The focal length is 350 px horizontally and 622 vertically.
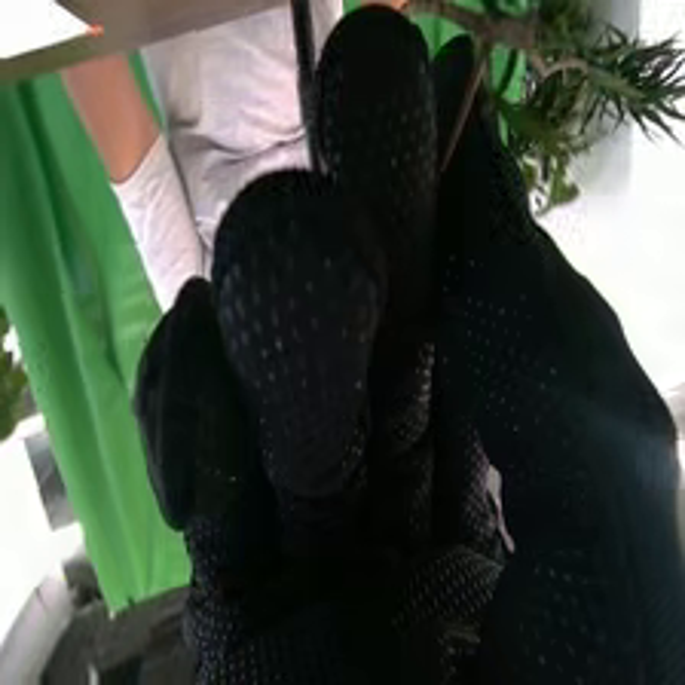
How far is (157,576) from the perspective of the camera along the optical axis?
4.698 feet

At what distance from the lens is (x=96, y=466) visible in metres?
1.271

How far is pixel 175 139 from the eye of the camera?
2.144 feet

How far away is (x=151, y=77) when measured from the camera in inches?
24.71

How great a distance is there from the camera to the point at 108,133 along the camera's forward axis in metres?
0.555

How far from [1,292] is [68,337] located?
17.8 centimetres

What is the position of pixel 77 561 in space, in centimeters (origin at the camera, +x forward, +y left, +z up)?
(283.2, 221.7, -102.9)

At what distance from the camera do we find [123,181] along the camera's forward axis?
0.595m

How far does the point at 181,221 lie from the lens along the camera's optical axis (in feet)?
2.166

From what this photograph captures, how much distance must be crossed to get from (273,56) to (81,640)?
3.033m

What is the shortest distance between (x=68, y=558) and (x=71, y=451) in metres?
2.185

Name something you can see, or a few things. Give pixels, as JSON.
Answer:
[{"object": "black glove", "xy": [307, 337]}]

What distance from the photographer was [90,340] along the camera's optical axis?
1.179 metres

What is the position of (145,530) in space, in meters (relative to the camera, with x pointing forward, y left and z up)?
(1.372, 0.802, -0.429)

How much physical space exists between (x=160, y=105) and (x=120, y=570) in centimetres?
120.8

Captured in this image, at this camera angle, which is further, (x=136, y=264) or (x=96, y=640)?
(x=96, y=640)

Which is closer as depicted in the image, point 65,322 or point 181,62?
point 181,62

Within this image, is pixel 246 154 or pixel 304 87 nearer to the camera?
pixel 304 87
